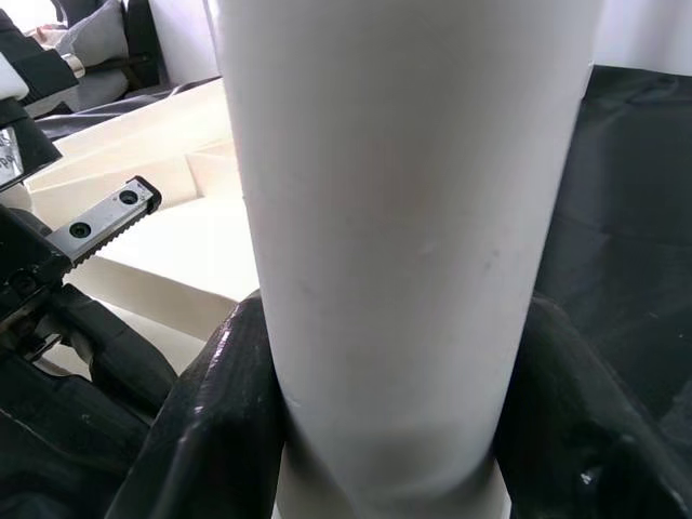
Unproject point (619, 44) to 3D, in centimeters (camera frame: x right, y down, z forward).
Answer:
(31.7, -24.1, 50.3)

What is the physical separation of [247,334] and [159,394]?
0.363 ft

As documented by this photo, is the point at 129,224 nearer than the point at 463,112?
No

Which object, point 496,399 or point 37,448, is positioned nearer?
point 496,399

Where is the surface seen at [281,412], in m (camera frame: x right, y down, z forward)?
(-0.009, 0.023, 0.063)

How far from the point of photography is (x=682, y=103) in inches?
18.63

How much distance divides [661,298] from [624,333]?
0.044 m

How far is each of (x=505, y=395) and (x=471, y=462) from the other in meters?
0.011

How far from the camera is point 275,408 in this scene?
61 mm

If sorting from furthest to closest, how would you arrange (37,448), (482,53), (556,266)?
1. (556,266)
2. (37,448)
3. (482,53)

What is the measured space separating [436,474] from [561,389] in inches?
0.80

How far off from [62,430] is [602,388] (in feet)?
0.488

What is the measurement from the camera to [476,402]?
2.24 inches

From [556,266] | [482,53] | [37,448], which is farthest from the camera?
[556,266]

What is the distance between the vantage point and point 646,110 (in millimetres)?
495

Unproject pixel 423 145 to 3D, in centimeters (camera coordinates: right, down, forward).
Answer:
(0.9, -1.2, 5.0)

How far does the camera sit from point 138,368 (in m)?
0.156

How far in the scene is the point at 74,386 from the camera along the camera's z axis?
143mm

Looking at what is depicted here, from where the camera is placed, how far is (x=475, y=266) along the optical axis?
0.051 metres

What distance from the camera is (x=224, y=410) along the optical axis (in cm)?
5.4

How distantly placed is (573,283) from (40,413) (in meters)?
0.273

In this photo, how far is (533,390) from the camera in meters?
0.058

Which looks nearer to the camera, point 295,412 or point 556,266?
point 295,412
